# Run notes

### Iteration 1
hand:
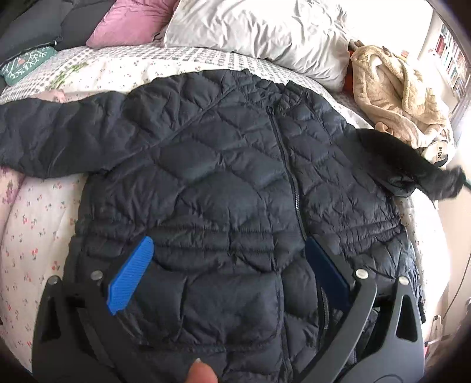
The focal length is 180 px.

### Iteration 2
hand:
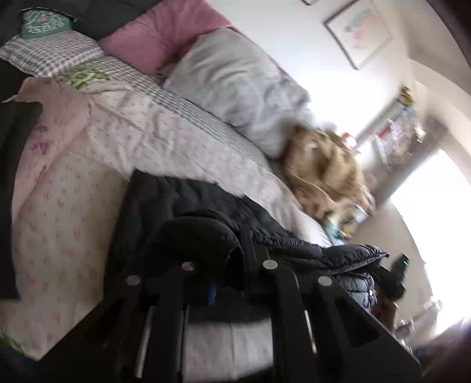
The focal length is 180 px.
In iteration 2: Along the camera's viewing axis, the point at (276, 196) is 28 inches out.
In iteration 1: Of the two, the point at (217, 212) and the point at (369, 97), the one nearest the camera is the point at (217, 212).
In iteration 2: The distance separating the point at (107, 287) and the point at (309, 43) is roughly 59 inches.
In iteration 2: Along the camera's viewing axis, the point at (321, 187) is 37 inches out.
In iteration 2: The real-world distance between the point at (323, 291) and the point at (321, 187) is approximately 40 inches.
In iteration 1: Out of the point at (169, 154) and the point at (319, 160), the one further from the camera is the point at (319, 160).
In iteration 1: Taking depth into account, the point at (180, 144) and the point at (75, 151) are 6 inches apart.
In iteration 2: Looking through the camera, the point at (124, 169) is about 14 inches away.
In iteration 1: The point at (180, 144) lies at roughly 10 inches from the camera.
